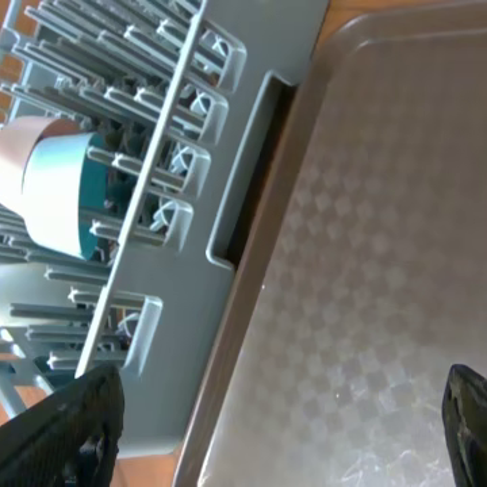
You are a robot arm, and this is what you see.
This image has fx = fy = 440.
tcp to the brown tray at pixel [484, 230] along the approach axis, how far It's 0.146 metres.
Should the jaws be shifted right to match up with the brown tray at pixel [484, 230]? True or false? True
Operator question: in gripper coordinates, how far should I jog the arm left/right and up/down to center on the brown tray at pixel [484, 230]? Go 0.111 metres right and 0.022 metres down.
